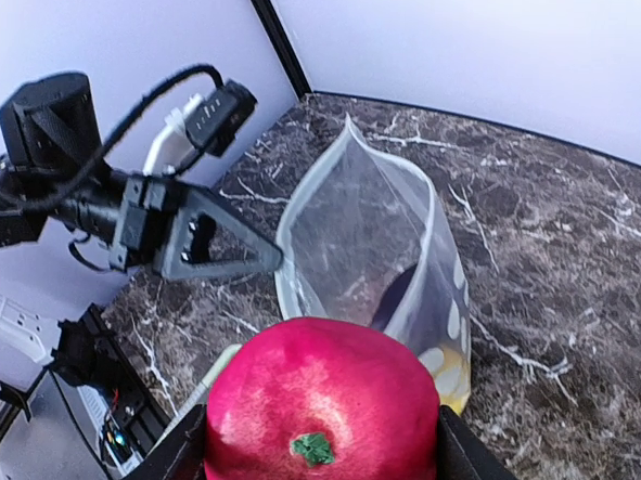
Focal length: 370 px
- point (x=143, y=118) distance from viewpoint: 65.4 centimetres
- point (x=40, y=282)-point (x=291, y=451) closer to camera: point (x=291, y=451)
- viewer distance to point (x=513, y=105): 56.9 centimetres
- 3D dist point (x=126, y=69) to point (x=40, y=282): 44.7 centimetres
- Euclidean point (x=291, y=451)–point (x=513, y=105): 66.9 centimetres
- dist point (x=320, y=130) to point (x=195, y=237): 56.9 centimetres
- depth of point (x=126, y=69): 59.3 centimetres
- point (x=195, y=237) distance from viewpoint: 23.9 centimetres
